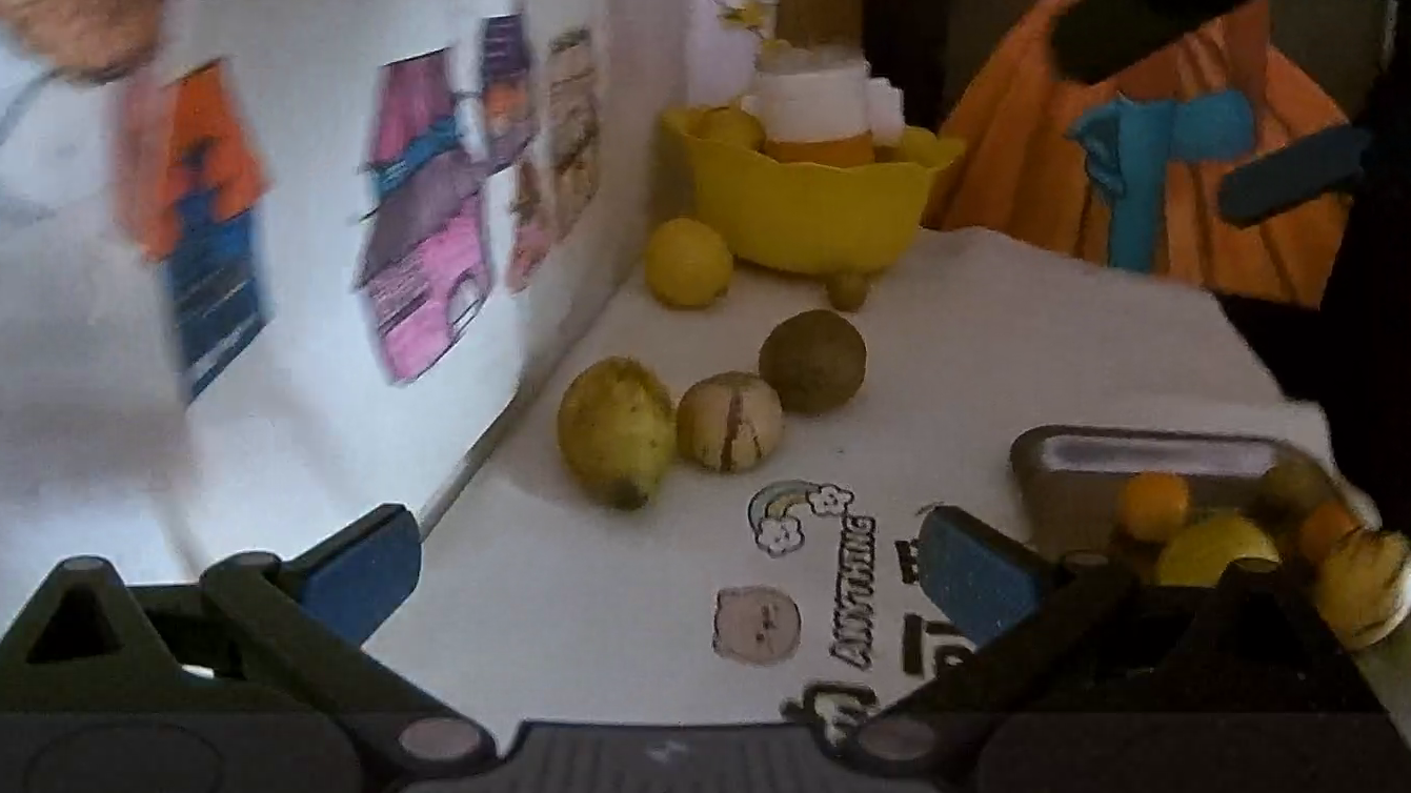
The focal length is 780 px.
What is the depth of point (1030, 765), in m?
0.051
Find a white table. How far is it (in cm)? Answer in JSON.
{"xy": [1010, 331], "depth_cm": 49.8}
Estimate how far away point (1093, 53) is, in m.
0.141
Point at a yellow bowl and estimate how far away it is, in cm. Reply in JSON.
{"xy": [815, 207], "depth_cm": 49.6}
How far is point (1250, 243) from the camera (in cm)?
77.9
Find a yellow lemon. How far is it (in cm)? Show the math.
Pixel: (686, 263)
Edges: (689, 217), (689, 309)
Apparent size = 309 - 217 = 92 px
Physical size ≈ 6.0 cm
Depth = focal length × physical size / apparent size = 780 × 6.0 / 92 = 50.9 cm
